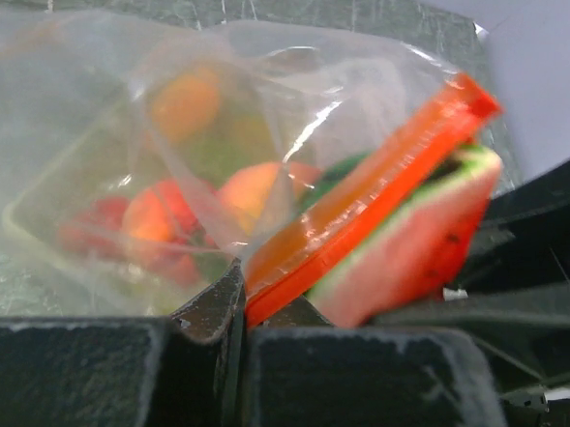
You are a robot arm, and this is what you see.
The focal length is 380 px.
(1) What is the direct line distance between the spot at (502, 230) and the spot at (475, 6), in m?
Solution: Roughly 0.855 meters.
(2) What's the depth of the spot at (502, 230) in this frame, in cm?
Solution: Maybe 16.4 centimeters.
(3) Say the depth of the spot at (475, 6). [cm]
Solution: Somewhere near 81.4 centimeters.
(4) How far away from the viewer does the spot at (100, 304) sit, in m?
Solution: Depth: 0.407 meters.
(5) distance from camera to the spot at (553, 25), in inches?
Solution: That's 29.9 inches.
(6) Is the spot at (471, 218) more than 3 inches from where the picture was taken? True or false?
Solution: True.
